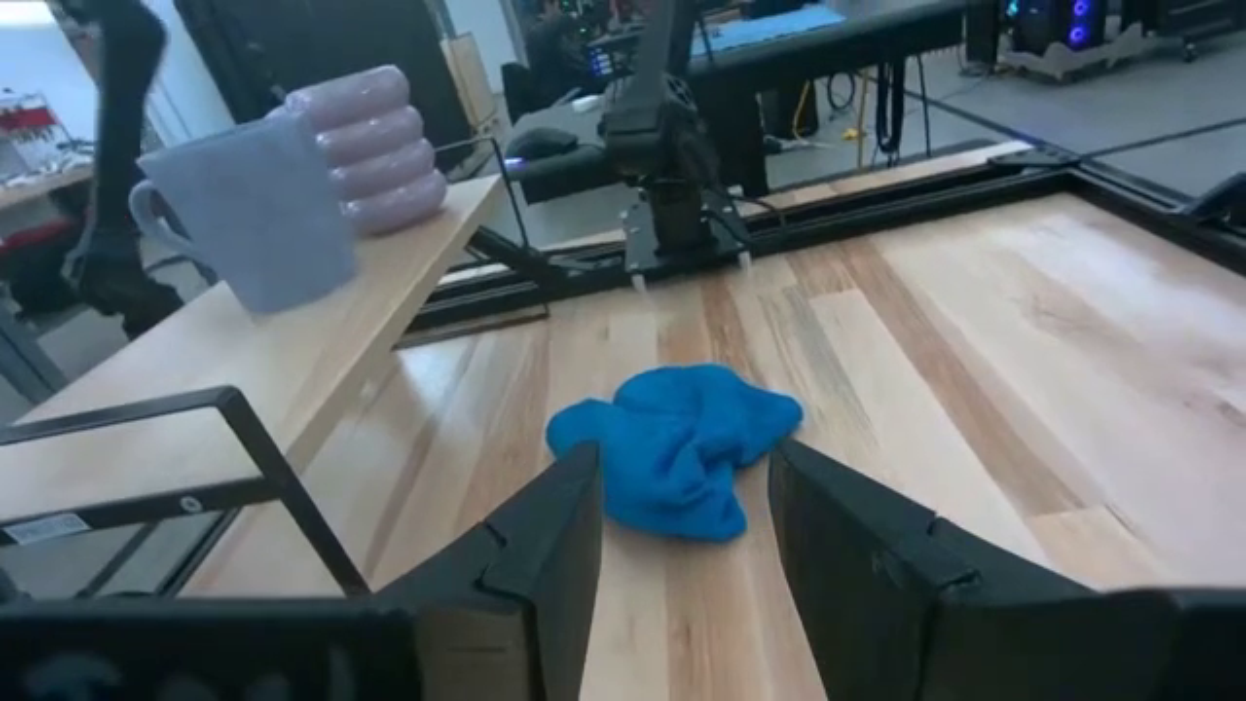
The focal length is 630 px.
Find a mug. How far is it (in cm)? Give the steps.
Position in the image: (240, 182)
Endpoints: (215, 135), (269, 312)
Size in the image = sqrt((269 - 215)**2 + (312 - 135)**2) = 185 px
True size ~ 10.0 cm
Depth = focal length * true size / size in the image = 630 * 10.0 / 185 = 34.1 cm
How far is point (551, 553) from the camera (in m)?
0.066
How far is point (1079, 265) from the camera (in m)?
0.482
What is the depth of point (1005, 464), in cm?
33.5
